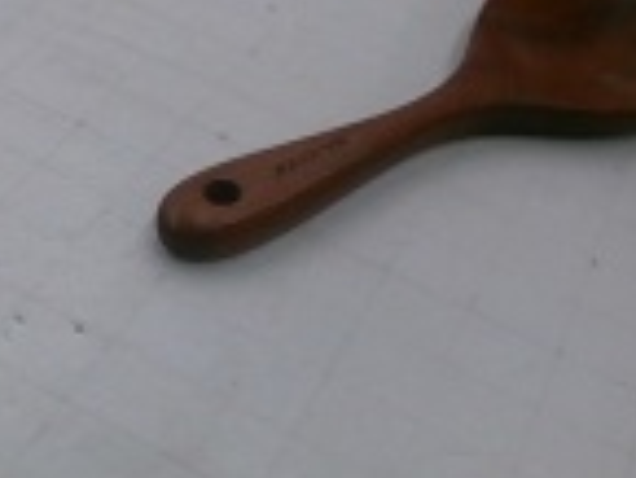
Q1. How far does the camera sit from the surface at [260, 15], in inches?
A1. approx. 13 in

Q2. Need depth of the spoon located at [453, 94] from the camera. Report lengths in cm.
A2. approx. 29 cm

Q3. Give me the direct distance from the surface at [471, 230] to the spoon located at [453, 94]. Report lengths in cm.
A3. approx. 4 cm

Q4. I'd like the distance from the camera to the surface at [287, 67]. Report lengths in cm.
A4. approx. 30 cm

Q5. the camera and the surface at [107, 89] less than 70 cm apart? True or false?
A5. true

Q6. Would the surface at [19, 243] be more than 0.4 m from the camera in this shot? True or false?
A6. false

